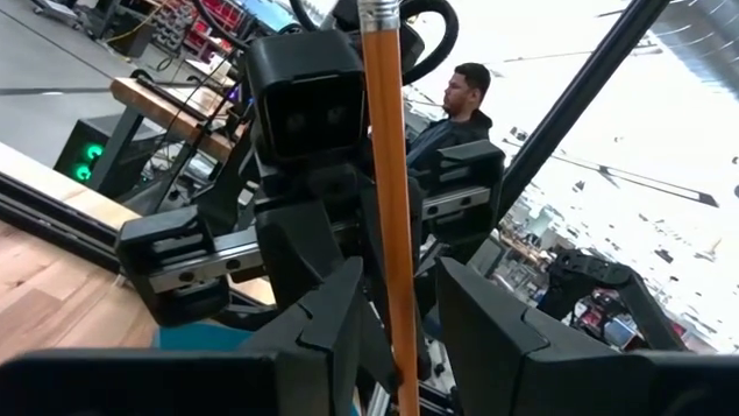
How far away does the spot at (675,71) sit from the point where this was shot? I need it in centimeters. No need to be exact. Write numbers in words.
two hundred seventy-one centimetres
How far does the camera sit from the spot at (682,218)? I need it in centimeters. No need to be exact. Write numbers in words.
three hundred thirty-five centimetres
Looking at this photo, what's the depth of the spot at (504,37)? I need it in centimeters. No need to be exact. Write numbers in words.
three hundred sixty-six centimetres
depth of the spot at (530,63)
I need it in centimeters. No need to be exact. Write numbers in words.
three hundred fifty-nine centimetres
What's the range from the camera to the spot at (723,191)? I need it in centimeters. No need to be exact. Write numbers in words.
three hundred ten centimetres
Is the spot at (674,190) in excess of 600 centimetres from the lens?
no
